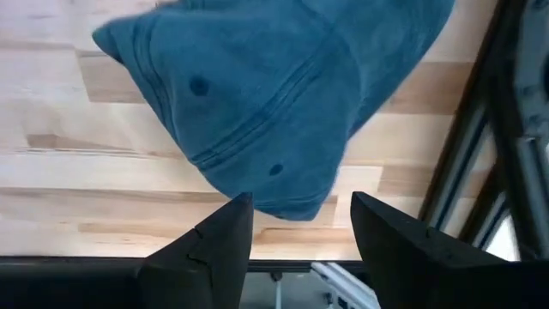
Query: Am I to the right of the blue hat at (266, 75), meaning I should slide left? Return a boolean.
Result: True
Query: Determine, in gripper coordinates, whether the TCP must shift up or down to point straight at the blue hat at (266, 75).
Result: Shift up.
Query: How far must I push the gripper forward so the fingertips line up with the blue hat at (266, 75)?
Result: 2.8 inches in the pointing direction.
